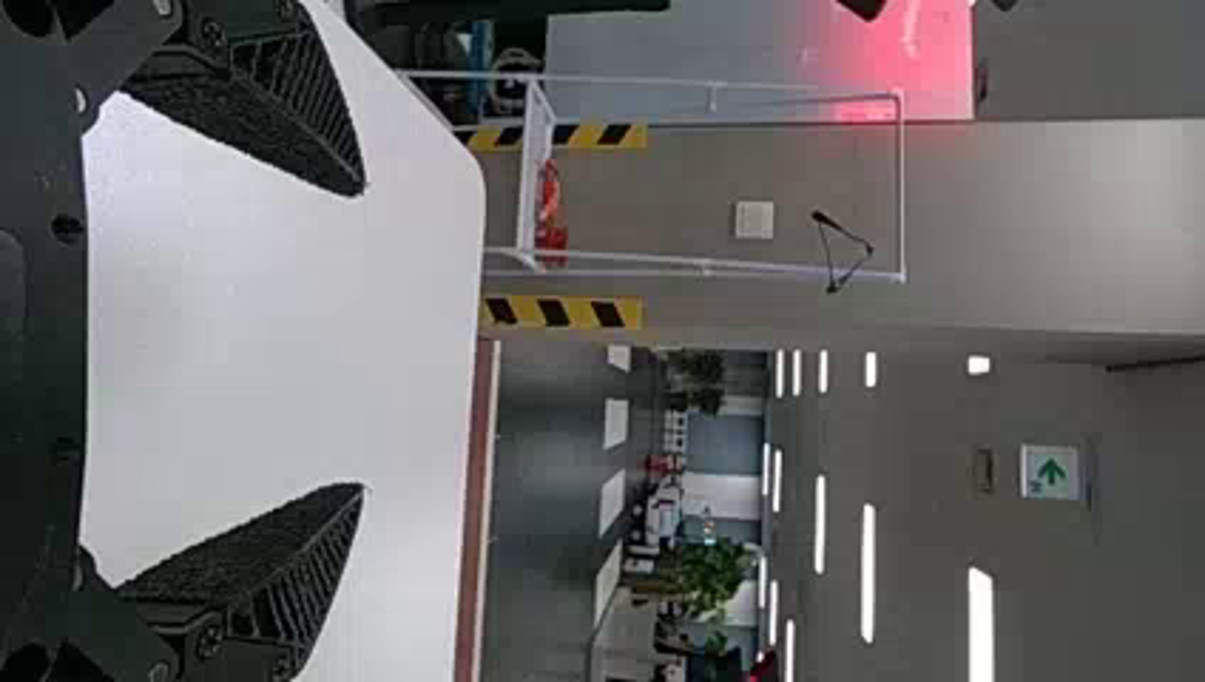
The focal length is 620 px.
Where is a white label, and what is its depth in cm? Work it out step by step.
Position in the image: (1047, 461)
Edge pixels: (1021, 473), (1078, 473)
Size in the image = 1078 − 1021 = 57 px
True size ≈ 23.4 cm
Depth = focal length × true size / size in the image = 620 × 23.4 / 57 = 254.5 cm
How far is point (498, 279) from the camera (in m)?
2.136
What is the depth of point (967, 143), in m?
1.966
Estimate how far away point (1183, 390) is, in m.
2.166
